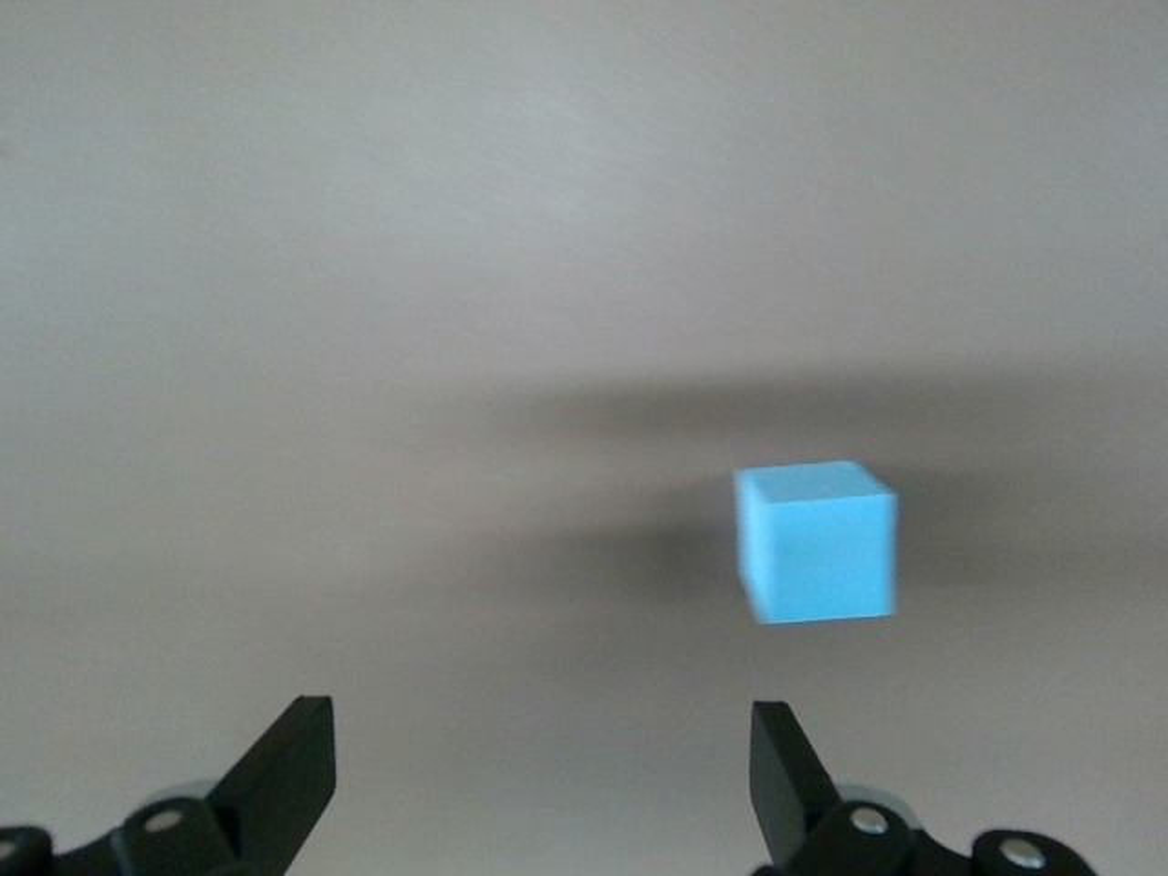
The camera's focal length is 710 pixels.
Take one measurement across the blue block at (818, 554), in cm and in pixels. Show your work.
Real span ≈ 7.9 cm
Opposite edges: (814, 465), (821, 619)
Span in the image = sqrt((821 - 814)^2 + (619 - 465)^2) = 154 px
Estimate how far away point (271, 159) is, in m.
0.346
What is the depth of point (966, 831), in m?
0.438
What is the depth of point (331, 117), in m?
0.340
